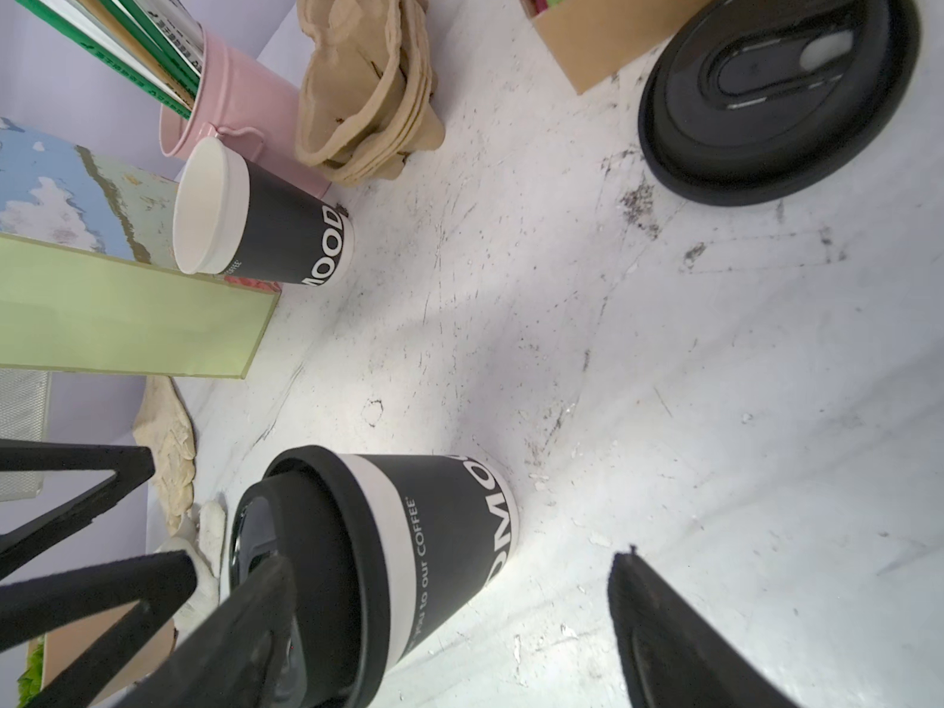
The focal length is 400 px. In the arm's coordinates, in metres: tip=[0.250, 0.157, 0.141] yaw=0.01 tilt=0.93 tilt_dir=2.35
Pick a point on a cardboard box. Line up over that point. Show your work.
Cardboard box: pixel (594, 33)
Going straight down, the gripper lands at: (625, 493)
Error right in the image ≈ 0.009 m (measured in the arm's xy plane; from this camera angle, the point appears left of the landing spot)
Error up in the image ≈ 0.198 m
Image right, in the arm's axes = (cos(yaw), sin(yaw)) = (cos(0.01), sin(0.01)) = (1.000, 0.010)
Image up, in the arm's axes = (-sin(yaw), cos(yaw)) = (-0.010, 1.000)
Move = error right × image right + error up × image up = 0.009 × (1.000, 0.010) + 0.198 × (-0.010, 1.000) = (0.007, 0.198) m
Goal = tip + move = (0.250, 0.157) + (0.007, 0.198) = (0.257, 0.355) m
Distance to move = √(0.007² + 0.198²) = 0.198 m
Already lined up (within 0.02 m)? 0.198 ≥ 0.02, so no
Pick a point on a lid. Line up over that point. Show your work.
Lid: pixel (777, 83)
Going straight down, the gripper lands at: (625, 493)
Error right in the image ≈ 0.069 m
Error up in the image ≈ 0.149 m
Image right, in the arm's axes = (cos(yaw), sin(yaw)) = (cos(0.01), sin(0.01)) = (1.000, 0.010)
Image up, in the arm's axes = (-sin(yaw), cos(yaw)) = (-0.010, 1.000)
Move = error right × image right + error up × image up = 0.069 × (1.000, 0.010) + 0.149 × (-0.010, 1.000) = (0.068, 0.150) m
Goal = tip + move = (0.250, 0.157) + (0.068, 0.150) = (0.318, 0.307) m
Distance to move = √(0.068² + 0.150²) = 0.165 m
Already lined up (within 0.02 m)? 0.165 ≥ 0.02, so no
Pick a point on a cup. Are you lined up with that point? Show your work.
Cup: pixel (252, 227)
Going straight down, the gripper lands at: (625, 493)
Error right in the image ≈ -0.195 m
Error up in the image ≈ 0.147 m
Image right, in the arm's axes = (cos(yaw), sin(yaw)) = (cos(0.01), sin(0.01)) = (1.000, 0.010)
Image up, in the arm's axes = (-sin(yaw), cos(yaw)) = (-0.010, 1.000)
Move = error right × image right + error up × image up = -0.195 × (1.000, 0.010) + 0.147 × (-0.010, 1.000) = (-0.196, 0.145) m
Goal = tip + move = (0.250, 0.157) + (-0.196, 0.145) = (0.054, 0.302) m
Distance to move = √((-0.196)² + 0.145²) = 0.244 m
Lined up (within 0.02 m)? 0.244 ≥ 0.02, so no
